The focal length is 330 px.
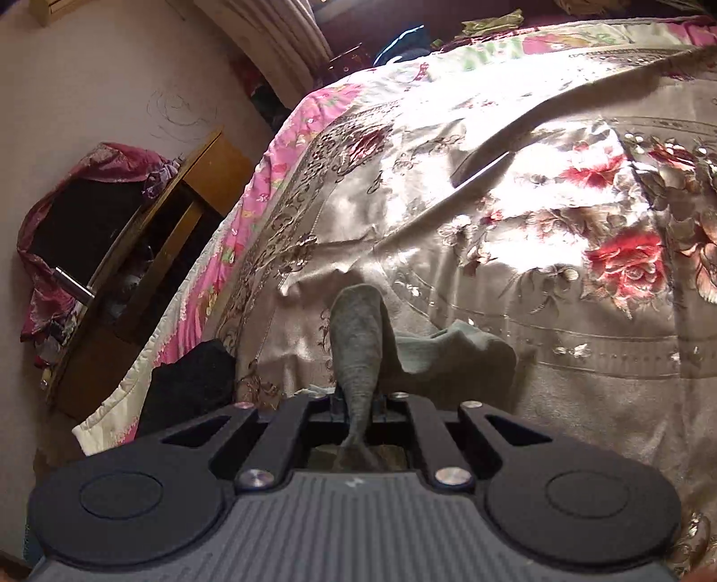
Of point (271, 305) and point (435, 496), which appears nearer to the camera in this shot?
point (435, 496)

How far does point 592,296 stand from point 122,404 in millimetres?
857

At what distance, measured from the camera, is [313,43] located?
1625 millimetres

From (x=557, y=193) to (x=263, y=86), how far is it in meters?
2.306

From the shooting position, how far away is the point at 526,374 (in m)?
0.251

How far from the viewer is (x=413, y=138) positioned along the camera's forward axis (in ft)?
1.843

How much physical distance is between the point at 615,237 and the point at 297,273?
0.429 m

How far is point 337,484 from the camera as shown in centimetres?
5.6

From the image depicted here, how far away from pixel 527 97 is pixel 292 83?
74.77 inches

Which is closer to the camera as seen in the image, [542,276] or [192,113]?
[542,276]

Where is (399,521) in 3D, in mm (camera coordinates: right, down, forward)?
(8, 37, 46)

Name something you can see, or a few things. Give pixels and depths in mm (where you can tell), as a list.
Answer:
- bedspread (537,201): 339 mm
- wooden stand (148,250): 1155 mm
- pants (358,340)

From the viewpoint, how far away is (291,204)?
67.0cm

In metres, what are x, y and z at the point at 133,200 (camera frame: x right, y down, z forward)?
(-1.033, -0.470, 1.289)

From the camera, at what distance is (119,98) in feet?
4.175

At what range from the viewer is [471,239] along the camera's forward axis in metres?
0.367

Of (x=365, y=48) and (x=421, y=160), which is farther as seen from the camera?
(x=365, y=48)

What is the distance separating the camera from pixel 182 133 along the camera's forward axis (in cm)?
165.4
